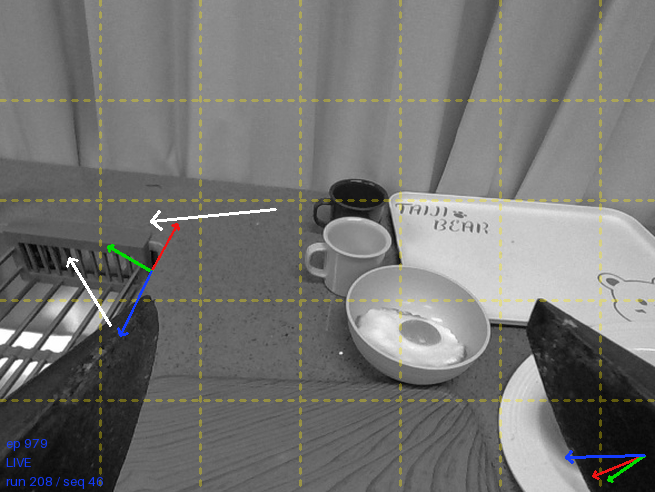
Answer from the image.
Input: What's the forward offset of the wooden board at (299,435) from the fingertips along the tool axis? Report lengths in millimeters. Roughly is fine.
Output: 148
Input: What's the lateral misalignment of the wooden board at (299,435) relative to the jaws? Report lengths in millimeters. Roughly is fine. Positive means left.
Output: 8
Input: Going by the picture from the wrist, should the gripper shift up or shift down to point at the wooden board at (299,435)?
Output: down
